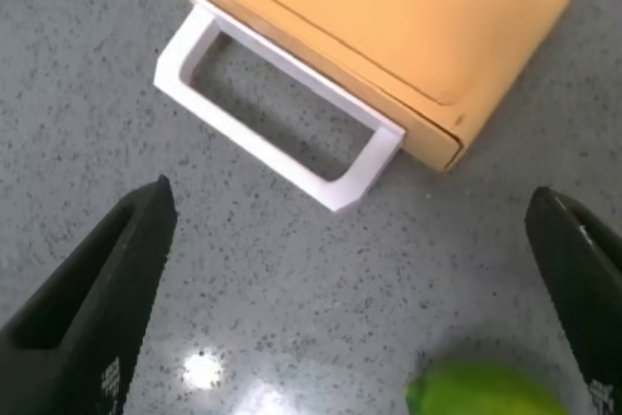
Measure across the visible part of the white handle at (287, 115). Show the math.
Physical size ≈ 14.5 cm
Edge pixels: (173, 38), (377, 176)
Size in pixels = √((377 - 173)² + (176 - 38)²) = 246 px
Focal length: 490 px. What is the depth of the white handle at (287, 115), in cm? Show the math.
Distance from the camera = focal length × physical size / size in pixels = 490 × 14.5 / 246 = 28.9 cm
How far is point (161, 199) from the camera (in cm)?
10.8
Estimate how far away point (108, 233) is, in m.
0.091
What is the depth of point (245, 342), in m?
0.308
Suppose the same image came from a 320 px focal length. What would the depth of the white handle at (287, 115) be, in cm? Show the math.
Distance from the camera = focal length × physical size / size in pixels = 320 × 14.5 / 246 = 18.9 cm
